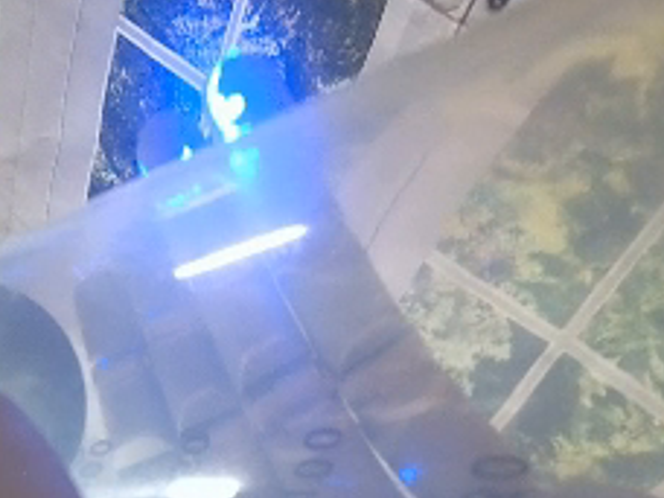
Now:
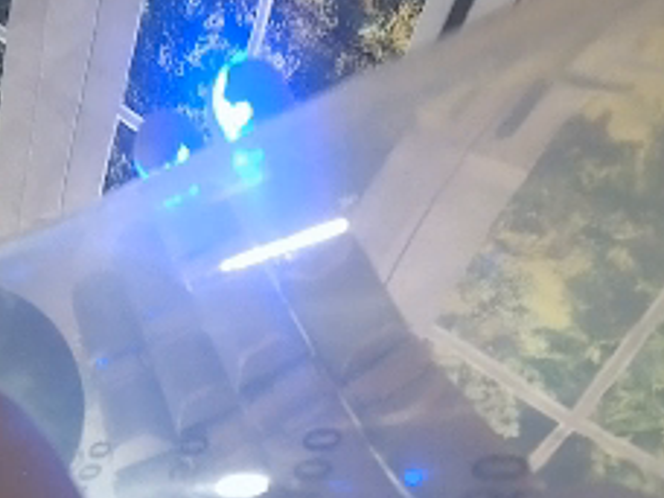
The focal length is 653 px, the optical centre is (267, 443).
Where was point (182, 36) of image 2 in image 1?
out of view
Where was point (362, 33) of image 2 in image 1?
out of view
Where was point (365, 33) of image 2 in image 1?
out of view
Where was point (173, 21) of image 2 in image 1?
out of view
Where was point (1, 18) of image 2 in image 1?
out of view
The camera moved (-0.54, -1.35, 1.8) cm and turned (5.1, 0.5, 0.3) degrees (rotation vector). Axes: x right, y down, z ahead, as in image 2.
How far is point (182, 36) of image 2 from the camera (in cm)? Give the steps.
In image 1: out of view, so can't triangulate
Estimated depth ≈ 51.4 cm
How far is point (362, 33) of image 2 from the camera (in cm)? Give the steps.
In image 1: out of view, so can't triangulate
Estimated depth ≈ 43.8 cm
